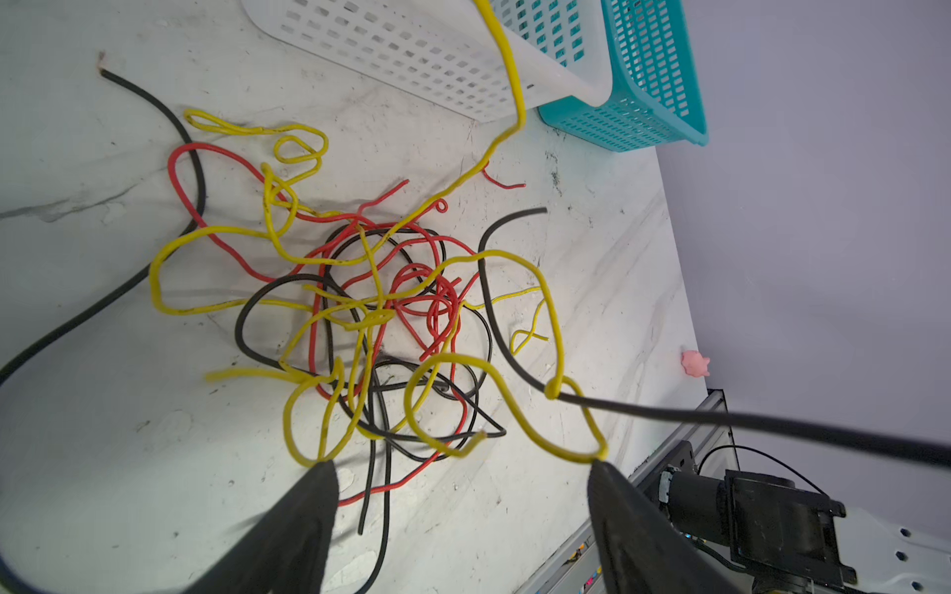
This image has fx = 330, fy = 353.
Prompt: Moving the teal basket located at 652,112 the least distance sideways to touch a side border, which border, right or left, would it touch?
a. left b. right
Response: b. right

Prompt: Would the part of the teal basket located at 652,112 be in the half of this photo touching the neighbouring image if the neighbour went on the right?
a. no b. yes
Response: b. yes

